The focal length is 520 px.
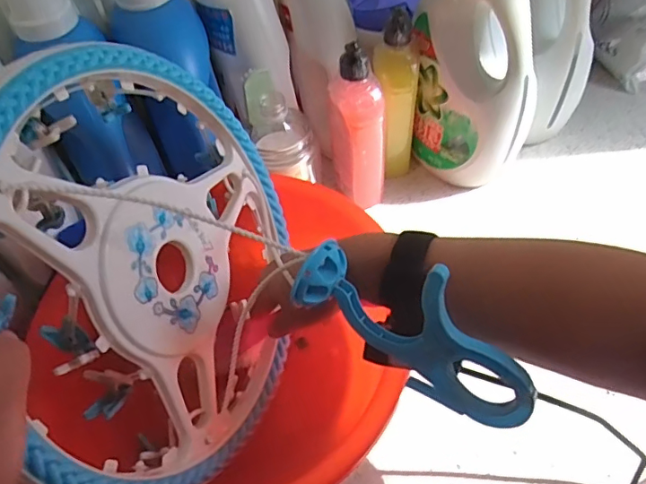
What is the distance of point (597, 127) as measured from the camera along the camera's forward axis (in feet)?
2.382

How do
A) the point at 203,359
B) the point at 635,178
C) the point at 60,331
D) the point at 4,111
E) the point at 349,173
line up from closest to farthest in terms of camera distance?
1. the point at 4,111
2. the point at 60,331
3. the point at 203,359
4. the point at 349,173
5. the point at 635,178

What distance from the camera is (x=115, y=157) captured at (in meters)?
0.534

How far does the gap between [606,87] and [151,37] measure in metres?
0.640

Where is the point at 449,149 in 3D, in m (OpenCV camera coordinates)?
(0.155, -0.114, 0.636)

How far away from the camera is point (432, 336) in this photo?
31.0 centimetres

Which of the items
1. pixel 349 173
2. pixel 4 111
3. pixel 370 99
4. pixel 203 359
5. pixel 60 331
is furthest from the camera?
pixel 349 173

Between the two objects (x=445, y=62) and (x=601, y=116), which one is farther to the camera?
(x=601, y=116)

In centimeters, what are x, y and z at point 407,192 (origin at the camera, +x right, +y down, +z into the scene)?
(11.2, -6.6, 68.5)

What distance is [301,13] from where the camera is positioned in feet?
1.930

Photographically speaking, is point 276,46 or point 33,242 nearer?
point 33,242

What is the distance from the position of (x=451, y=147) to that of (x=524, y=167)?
0.467ft

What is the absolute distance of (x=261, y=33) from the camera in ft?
1.924

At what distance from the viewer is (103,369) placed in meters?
0.406

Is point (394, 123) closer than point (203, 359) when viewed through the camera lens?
No

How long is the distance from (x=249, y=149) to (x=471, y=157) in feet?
0.913

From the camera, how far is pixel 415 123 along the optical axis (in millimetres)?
663

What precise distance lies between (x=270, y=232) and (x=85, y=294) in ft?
0.738

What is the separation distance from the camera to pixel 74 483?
0.991 feet

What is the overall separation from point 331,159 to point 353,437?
15.14 inches

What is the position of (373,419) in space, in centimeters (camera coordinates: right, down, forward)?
(3.9, 13.7, 40.0)

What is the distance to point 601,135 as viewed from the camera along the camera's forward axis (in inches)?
28.24

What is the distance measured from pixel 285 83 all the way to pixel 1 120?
380mm
